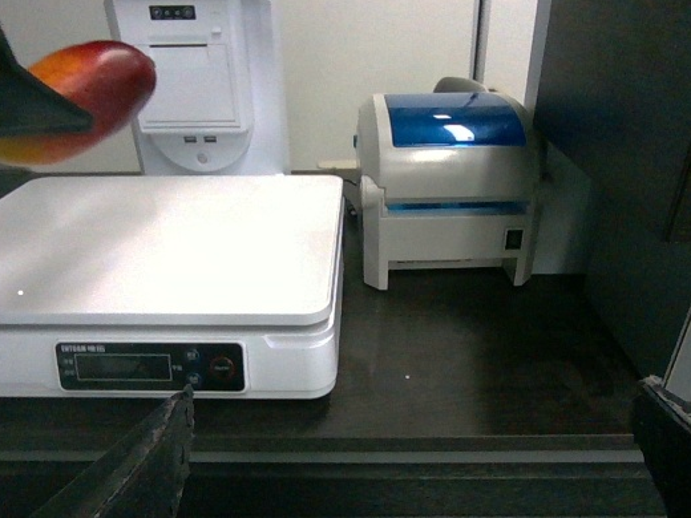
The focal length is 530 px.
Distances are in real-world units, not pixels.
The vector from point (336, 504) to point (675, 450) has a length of 36.2 centimetres.
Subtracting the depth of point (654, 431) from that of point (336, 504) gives 31.4 centimetres.
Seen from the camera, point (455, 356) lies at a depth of 45.7 centimetres.
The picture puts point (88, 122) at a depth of 32.3 centimetres.
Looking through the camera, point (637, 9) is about 31.0 centimetres away.
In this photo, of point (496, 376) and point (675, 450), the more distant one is point (496, 376).
